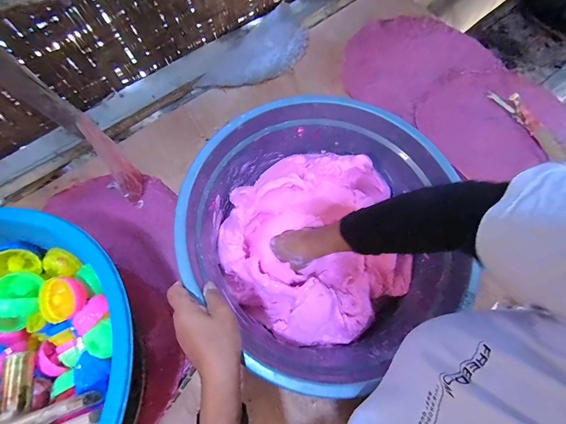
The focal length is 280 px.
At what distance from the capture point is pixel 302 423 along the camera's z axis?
0.449 m

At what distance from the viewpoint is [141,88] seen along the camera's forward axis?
0.695m

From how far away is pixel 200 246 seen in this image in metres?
0.411

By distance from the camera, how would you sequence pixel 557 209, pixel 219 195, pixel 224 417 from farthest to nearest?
pixel 219 195 > pixel 224 417 > pixel 557 209

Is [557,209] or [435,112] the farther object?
[435,112]

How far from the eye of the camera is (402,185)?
501 mm

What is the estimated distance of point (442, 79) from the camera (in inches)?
26.56

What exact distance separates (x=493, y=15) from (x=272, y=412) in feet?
4.091

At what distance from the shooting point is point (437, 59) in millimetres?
700

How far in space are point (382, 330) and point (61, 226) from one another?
0.487 metres

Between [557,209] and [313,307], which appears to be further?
[313,307]

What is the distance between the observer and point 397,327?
0.417 metres

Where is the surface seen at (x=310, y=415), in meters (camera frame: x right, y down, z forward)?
(0.045, 0.331, 0.454)

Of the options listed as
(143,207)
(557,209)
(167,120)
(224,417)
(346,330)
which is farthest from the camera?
(167,120)

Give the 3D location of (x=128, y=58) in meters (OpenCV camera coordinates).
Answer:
(-0.368, -0.365, 0.667)

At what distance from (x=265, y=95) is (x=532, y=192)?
57.2cm

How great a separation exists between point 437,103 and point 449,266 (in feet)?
1.433

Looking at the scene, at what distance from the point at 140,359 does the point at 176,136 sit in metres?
0.453

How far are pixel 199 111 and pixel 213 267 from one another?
1.273ft

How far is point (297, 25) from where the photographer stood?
76.7 centimetres

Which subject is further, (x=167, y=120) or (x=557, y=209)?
(x=167, y=120)

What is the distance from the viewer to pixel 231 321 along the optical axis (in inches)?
12.60

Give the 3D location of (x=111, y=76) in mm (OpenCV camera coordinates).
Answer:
(-412, -325, 675)
